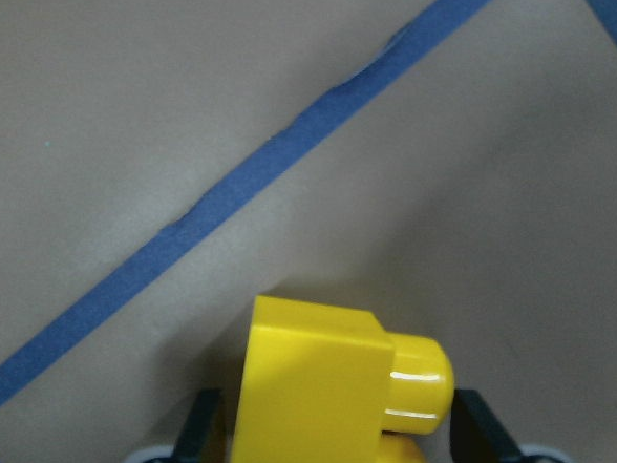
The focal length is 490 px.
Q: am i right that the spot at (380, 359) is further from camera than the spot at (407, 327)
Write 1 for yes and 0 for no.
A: 0
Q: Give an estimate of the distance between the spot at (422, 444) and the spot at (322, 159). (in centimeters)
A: 10.4
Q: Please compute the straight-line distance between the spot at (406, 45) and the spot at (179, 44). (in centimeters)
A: 6.8
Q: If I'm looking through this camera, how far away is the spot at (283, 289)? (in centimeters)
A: 16.0
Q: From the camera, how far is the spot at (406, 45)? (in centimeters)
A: 14.8
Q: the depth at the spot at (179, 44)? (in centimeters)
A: 14.6
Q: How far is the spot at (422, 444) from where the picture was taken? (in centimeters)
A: 17.1
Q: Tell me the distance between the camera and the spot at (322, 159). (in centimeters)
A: 15.3
